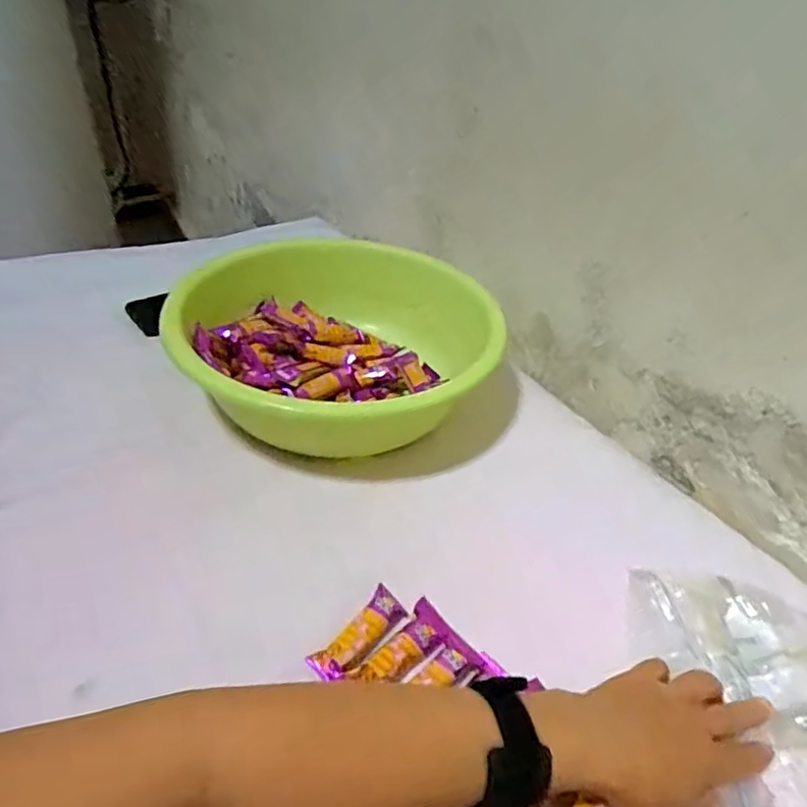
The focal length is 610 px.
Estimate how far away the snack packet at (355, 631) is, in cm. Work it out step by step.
Endpoints: (396, 598), (316, 677)
Actual size ≈ 8.1 cm
Apparent size = sqrt((396 - 316)^2 + (677 - 598)^2) = 112 px
Distance from the camera = focal length * actual size / apparent size = 610 * 8.1 / 112 = 44.1 cm
